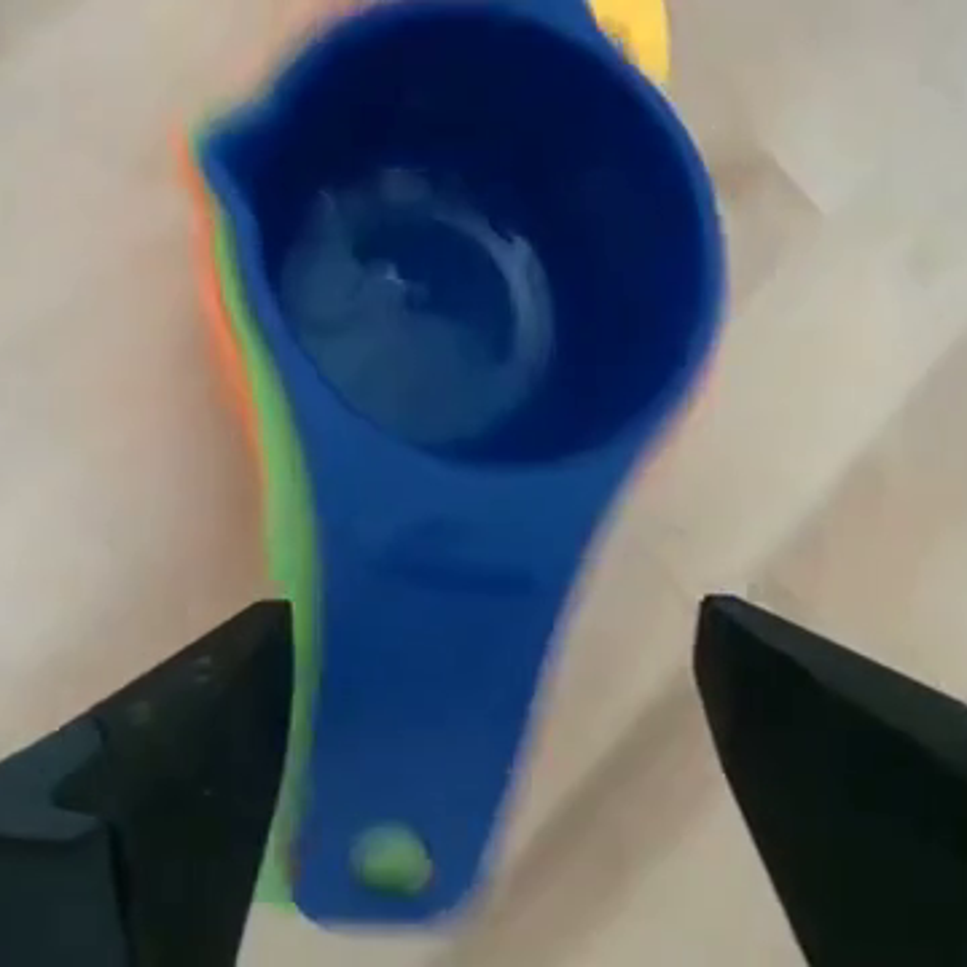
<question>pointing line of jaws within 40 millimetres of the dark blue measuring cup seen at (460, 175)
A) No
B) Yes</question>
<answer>A)</answer>
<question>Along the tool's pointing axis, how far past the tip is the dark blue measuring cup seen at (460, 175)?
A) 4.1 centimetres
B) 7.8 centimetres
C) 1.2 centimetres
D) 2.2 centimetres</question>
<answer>B)</answer>
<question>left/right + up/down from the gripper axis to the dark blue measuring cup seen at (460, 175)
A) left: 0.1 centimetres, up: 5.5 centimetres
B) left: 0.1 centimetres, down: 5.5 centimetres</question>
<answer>A)</answer>
